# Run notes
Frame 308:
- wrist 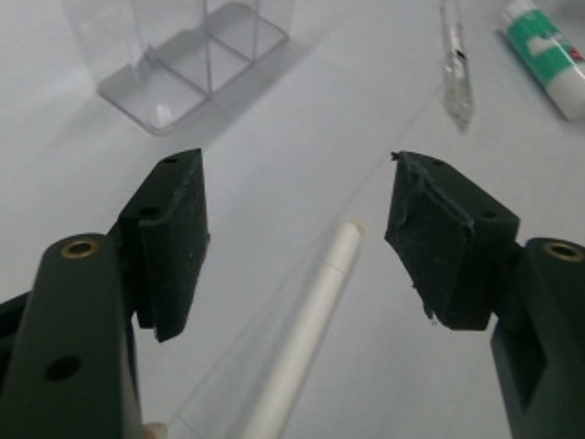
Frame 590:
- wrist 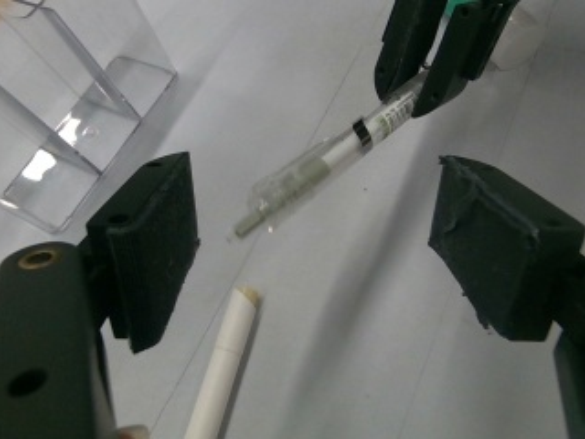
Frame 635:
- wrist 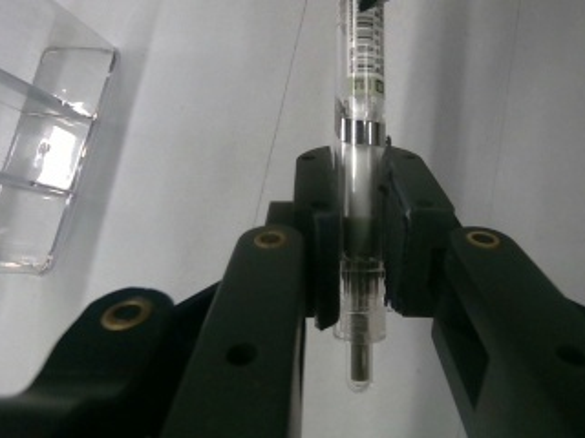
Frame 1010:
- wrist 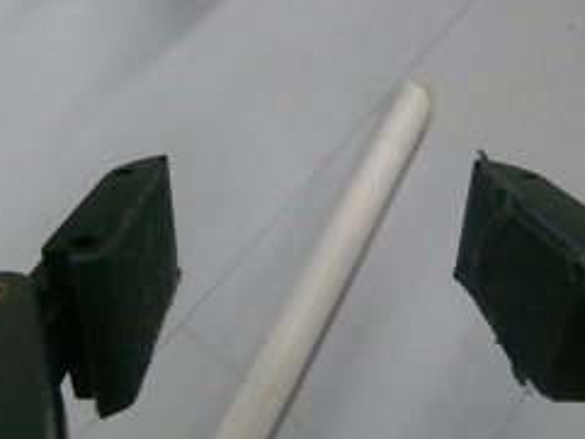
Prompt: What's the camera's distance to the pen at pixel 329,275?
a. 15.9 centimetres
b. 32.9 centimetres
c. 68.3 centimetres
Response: a. 15.9 centimetres

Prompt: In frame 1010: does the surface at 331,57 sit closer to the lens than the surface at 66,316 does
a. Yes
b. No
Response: b. No

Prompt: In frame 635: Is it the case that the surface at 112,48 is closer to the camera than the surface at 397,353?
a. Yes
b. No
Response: b. No

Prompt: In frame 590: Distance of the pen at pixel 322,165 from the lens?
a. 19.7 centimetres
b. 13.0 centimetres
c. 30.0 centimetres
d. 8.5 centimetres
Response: b. 13.0 centimetres

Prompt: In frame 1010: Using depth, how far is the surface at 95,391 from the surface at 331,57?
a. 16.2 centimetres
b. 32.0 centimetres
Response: a. 16.2 centimetres

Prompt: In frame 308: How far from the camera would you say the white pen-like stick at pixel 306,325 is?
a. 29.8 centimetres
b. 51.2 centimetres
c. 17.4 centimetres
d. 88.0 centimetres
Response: c. 17.4 centimetres

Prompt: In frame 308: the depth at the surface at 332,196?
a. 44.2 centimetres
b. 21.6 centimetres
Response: b. 21.6 centimetres

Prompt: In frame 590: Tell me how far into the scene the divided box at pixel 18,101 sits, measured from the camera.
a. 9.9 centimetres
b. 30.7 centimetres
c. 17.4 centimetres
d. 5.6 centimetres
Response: c. 17.4 centimetres

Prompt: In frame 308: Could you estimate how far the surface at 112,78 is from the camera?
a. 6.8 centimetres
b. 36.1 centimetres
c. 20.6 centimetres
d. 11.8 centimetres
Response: c. 20.6 centimetres

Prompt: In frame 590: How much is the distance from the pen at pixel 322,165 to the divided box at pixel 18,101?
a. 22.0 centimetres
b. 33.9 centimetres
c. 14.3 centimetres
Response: c. 14.3 centimetres

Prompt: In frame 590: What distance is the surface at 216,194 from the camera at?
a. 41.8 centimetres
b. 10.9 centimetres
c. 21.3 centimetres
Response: c. 21.3 centimetres

